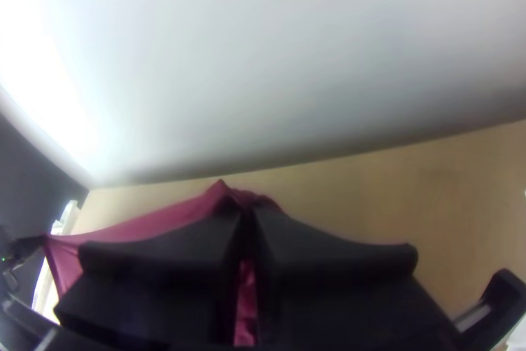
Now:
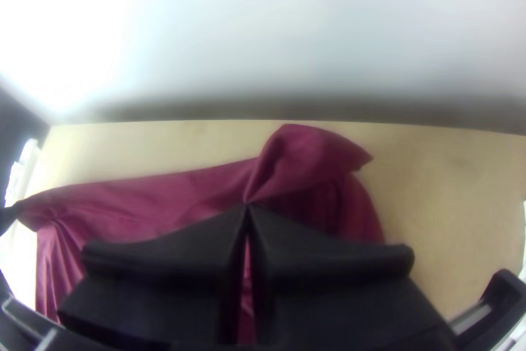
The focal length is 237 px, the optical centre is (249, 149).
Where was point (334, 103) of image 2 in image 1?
[327, 145]
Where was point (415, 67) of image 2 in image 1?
[387, 92]
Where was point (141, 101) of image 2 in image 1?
[166, 165]
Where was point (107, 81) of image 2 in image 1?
[134, 149]
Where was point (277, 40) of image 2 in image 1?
[259, 99]
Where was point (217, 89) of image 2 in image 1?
[225, 149]
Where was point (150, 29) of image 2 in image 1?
[160, 104]
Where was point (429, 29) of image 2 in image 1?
[385, 51]
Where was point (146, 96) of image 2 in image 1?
[170, 161]
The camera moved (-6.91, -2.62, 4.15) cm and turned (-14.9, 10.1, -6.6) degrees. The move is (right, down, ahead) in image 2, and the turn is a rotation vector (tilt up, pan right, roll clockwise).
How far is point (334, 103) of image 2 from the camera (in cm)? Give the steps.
Match in image 1: (327, 145)
Lens distortion: too large to triangulate
Depth: about 36.7 cm
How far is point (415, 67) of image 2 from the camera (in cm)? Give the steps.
Match in image 1: (387, 92)
Lens distortion: too large to triangulate
Depth: about 24.9 cm
